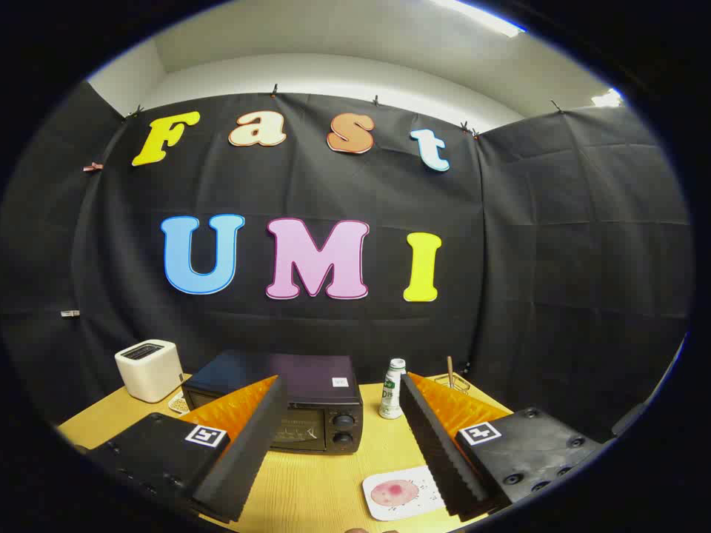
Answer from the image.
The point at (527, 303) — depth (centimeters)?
85.6
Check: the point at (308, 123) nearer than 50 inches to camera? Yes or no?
yes
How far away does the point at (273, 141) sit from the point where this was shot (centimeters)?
83.0
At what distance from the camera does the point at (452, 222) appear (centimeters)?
103.5
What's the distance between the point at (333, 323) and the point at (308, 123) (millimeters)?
966
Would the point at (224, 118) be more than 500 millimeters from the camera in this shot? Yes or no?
yes
